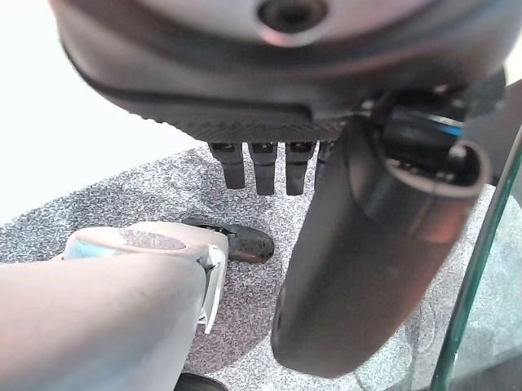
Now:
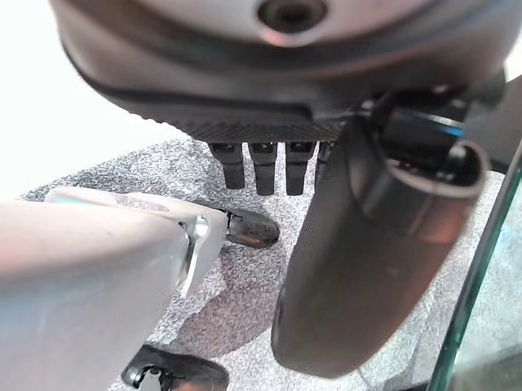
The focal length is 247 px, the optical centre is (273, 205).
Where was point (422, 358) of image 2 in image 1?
[420, 366]
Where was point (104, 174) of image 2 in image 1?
[96, 195]
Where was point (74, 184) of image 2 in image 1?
[66, 206]
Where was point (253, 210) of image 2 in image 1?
[247, 225]
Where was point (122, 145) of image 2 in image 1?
[114, 165]
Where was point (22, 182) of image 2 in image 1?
[14, 206]
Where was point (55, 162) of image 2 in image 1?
[46, 185]
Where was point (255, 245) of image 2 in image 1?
[251, 260]
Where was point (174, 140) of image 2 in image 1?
[166, 158]
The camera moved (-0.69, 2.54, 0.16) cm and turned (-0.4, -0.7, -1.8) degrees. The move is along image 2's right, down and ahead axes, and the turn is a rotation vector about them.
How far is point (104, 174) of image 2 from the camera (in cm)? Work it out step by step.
In image 1: (96, 195)
Lens distortion: small
Without the rotation = (96, 195) rotated by (0.4, 0.7, 1.8) degrees = (101, 188)
Shift in y = 188 - 174 = 14 px
Pixels from centre = 188 - 205 = -17 px
Depth = (focal length × move down - pixels from centre × move ahead) / shift = (247 × 2.54 - (-17) × 0.16) / 14 = (627.38 - (-2.72)) / 14 = 630.1 / 14 = 45.0 cm
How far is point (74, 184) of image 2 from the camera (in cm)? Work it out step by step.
In image 1: (66, 206)
Lens distortion: small
Without the rotation = (66, 206) rotated by (0.4, 0.7, 1.8) degrees = (71, 198)
Shift in y = 198 - 184 = 14 px
Pixels from centre = 198 - 205 = -7 px
Depth = (focal length × move down - pixels from centre × move ahead) / shift = (247 × 2.54 - (-7) × 0.16) / 14 = (627.38 - (-1.12)) / 14 = 628.5 / 14 = 44.9 cm
